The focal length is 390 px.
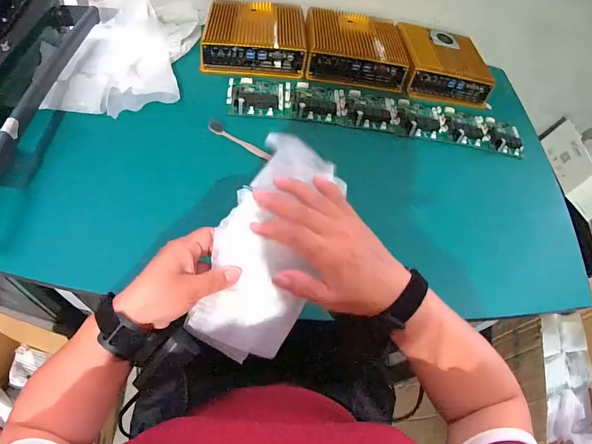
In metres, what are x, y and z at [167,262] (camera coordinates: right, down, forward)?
(-0.112, 0.037, 0.325)

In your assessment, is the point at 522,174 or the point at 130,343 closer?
the point at 130,343

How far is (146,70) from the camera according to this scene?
59.2cm

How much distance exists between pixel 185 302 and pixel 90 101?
16.17 inches

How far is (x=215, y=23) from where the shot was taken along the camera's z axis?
0.61 m

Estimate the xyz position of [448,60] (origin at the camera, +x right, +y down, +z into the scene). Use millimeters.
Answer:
(308, -303, 661)

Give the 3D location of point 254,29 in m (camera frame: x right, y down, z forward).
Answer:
(-0.068, -0.338, 0.615)

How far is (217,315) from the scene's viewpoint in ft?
1.14

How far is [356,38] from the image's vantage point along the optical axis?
63.8 cm

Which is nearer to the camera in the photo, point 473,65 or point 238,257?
point 238,257

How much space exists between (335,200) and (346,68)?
15.39 inches

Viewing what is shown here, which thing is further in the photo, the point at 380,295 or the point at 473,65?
the point at 473,65

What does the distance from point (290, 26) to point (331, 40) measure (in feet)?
0.26

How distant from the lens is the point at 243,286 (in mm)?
353

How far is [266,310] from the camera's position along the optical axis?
0.35m

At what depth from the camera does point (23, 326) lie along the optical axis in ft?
2.49

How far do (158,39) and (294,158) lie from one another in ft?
1.59

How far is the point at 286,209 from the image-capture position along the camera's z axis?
31.6cm

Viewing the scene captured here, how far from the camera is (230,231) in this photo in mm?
353

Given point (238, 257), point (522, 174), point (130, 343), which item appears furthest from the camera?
point (522, 174)

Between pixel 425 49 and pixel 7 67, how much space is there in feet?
2.44

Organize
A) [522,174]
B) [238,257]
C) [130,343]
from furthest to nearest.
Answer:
1. [522,174]
2. [238,257]
3. [130,343]

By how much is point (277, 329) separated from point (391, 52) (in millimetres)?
523
